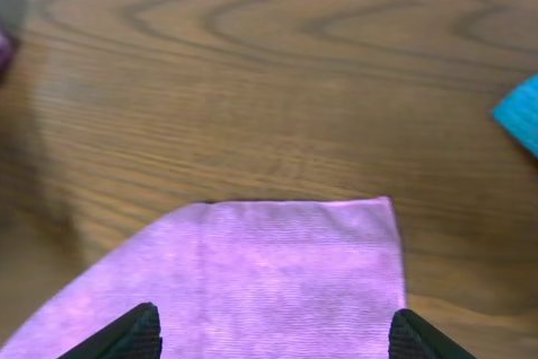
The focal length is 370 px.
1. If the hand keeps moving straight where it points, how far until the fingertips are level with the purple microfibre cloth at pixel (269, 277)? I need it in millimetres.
approximately 156mm
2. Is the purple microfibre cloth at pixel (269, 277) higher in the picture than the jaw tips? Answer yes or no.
yes
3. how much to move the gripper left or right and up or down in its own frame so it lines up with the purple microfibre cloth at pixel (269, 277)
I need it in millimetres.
left by 5mm; down by 96mm
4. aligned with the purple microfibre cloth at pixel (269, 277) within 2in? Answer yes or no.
no
